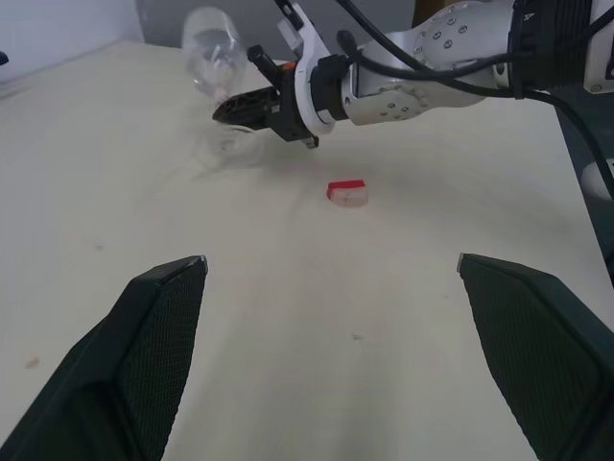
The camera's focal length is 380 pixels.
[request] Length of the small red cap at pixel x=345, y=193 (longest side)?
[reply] 3.9 centimetres
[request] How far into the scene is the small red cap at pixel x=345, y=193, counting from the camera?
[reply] 34.5 centimetres
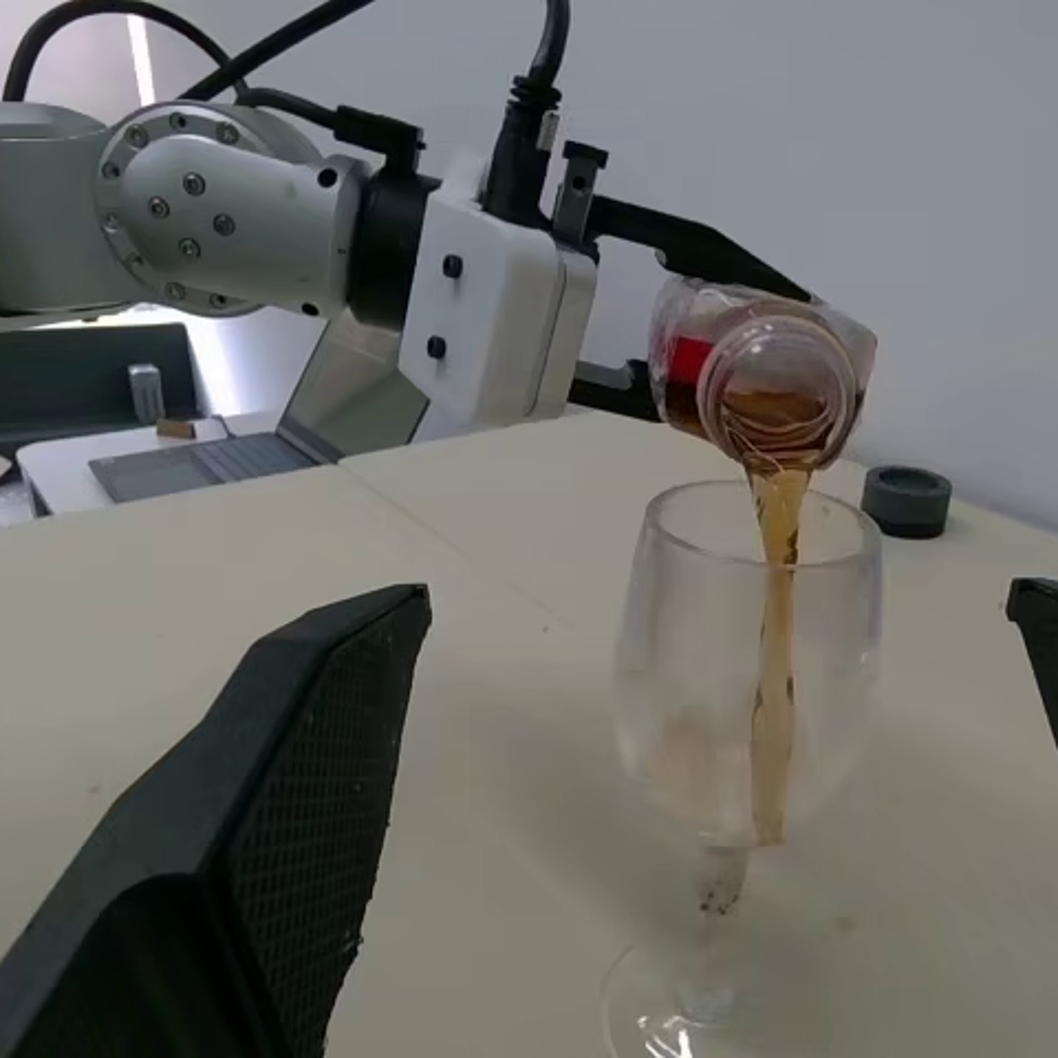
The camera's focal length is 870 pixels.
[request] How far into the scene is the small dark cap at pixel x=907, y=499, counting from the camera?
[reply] 65.5 centimetres
